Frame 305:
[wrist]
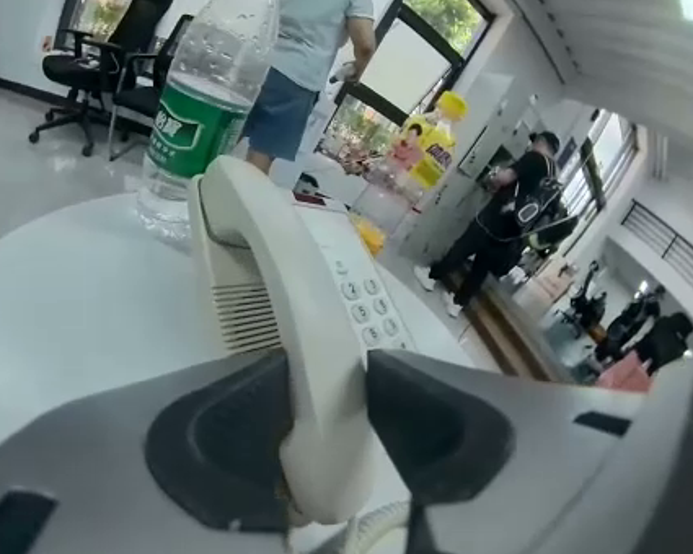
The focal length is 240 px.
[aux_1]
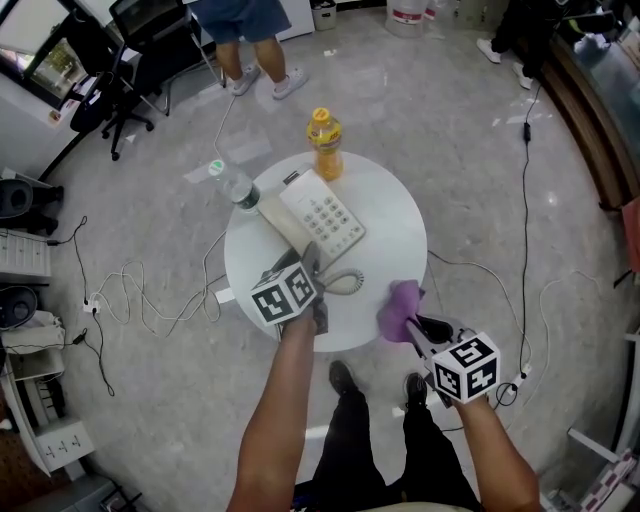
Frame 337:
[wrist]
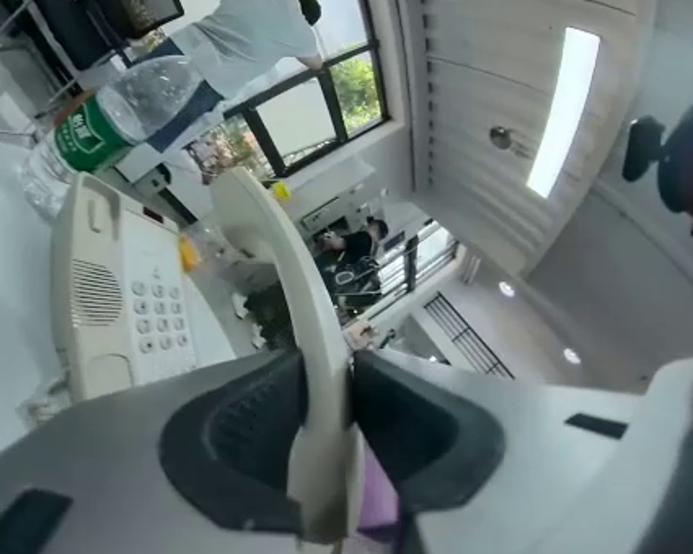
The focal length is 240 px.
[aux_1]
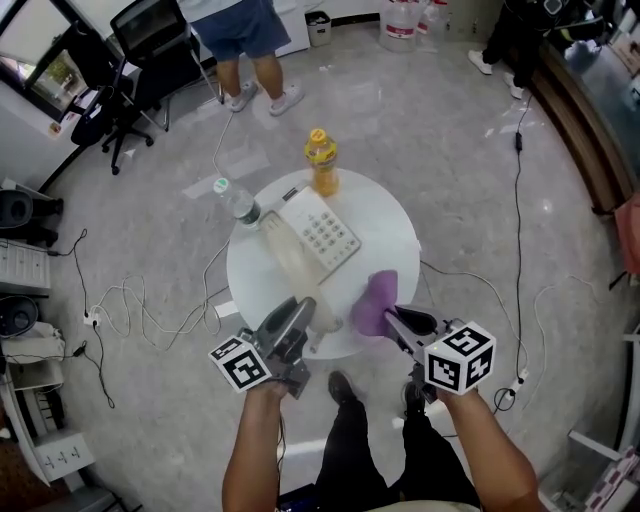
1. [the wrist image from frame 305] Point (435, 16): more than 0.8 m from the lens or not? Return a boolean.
true
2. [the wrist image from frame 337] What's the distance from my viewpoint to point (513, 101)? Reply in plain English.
The z-distance from the camera to point (513, 101) is 1.54 m.
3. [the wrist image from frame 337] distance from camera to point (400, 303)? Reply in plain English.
Judging by eye, point (400, 303) is 7.71 m from the camera.
